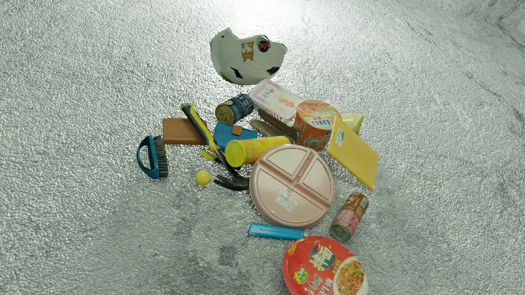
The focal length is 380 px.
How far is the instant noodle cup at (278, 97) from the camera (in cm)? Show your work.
Edge pixels: (252, 88), (295, 114)
Real size ≈ 17.0 cm
Apparent size = √((295 − 252)² + (114 − 88)²) = 50 px
Depth = focal length × real size / apparent size = 380 × 17.0 / 50 = 129.2 cm
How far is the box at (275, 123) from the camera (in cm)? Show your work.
Edge pixels: (258, 109), (297, 136)
Real size ≈ 15.1 cm
Apparent size = √((297 − 258)² + (136 − 109)²) = 47 px
Depth = focal length × real size / apparent size = 380 × 15.1 / 47 = 122.1 cm
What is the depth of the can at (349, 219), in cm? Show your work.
Edge pixels: (362, 193), (336, 239)
Real size ≈ 13.8 cm
Apparent size = √((362 − 336)² + (239 − 193)²) = 53 px
Depth = focal length × real size / apparent size = 380 × 13.8 / 53 = 98.9 cm
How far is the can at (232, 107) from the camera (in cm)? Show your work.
Edge pixels: (217, 119), (252, 100)
Real size ≈ 12.8 cm
Apparent size = √((252 − 217)² + (119 − 100)²) = 40 px
Depth = focal length × real size / apparent size = 380 × 12.8 / 40 = 121.6 cm
